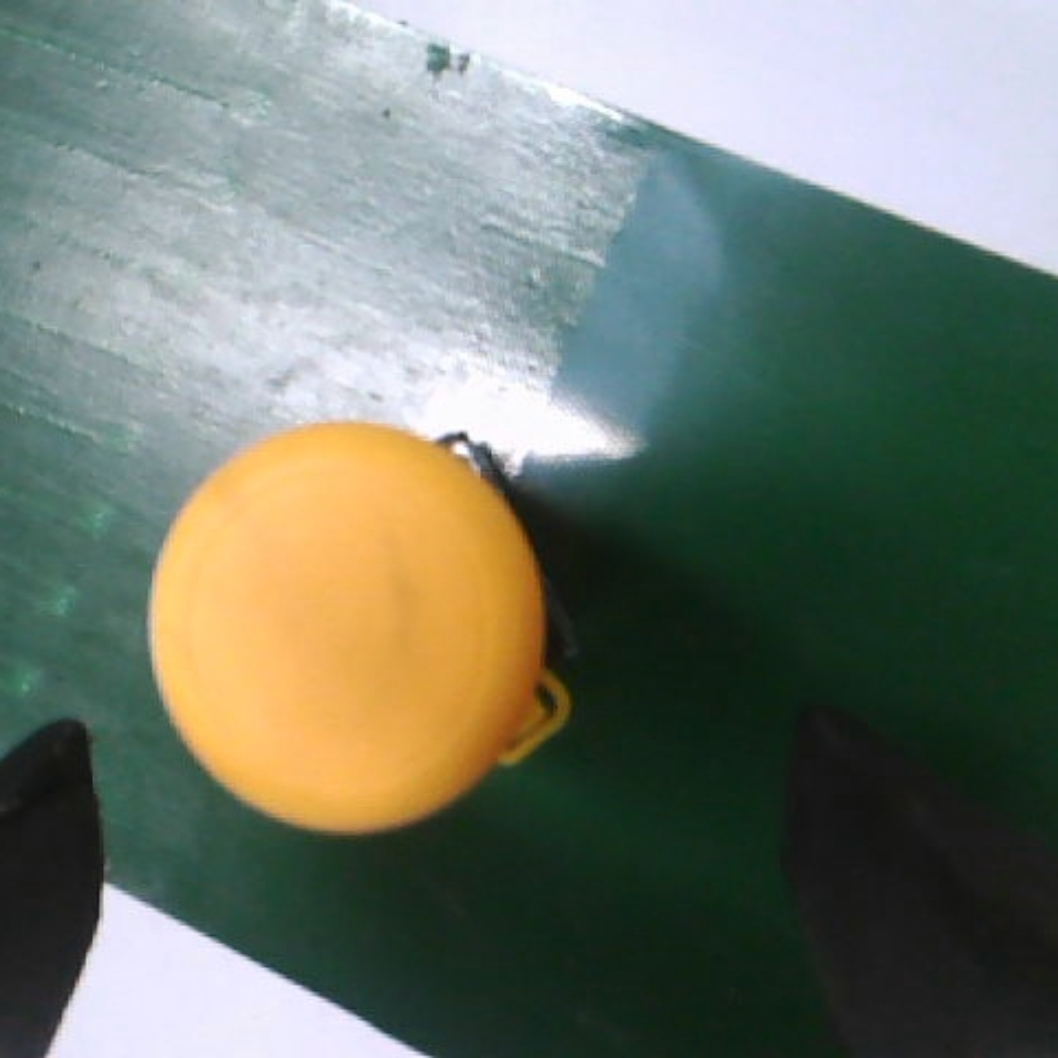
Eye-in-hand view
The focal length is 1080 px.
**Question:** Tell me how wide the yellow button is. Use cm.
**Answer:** about 4.1 cm

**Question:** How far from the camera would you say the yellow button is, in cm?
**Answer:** about 10.9 cm

